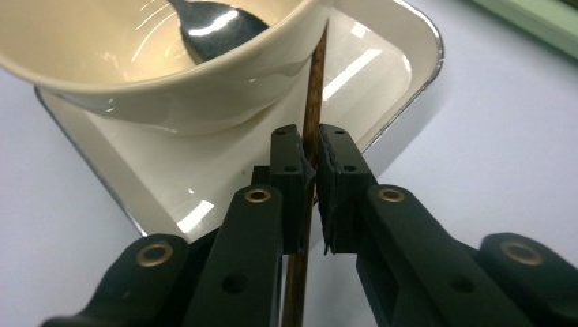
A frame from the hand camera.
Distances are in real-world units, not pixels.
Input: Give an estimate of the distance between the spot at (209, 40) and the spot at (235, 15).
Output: 16 mm
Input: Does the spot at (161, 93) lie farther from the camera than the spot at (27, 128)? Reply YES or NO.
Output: NO
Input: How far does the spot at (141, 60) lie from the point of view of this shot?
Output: 153 mm
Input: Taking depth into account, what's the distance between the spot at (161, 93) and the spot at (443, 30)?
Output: 148 mm
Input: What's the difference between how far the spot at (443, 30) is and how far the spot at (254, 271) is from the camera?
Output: 100 mm
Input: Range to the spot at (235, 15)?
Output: 128 mm
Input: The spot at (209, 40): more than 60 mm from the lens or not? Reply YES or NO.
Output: YES
